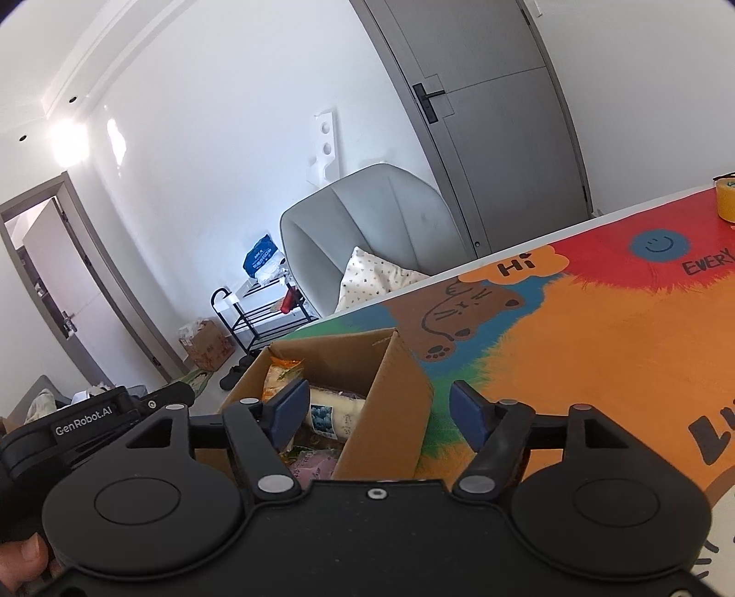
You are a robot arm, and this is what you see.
(1) At what distance from the camera does the spot at pixel (132, 145) appear?
Solution: Approx. 1.66 m
(2) What is the depth value of the spot at pixel (400, 118)?
Solution: Approx. 1.53 m
(3) So how far away from us is the spot at pixel (426, 170) in this picture?
Solution: Approx. 1.65 m
(4) The spot at pixel (121, 207) vs the spot at pixel (114, 345): is the first one farther from the camera? Return a boolean.
Solution: False
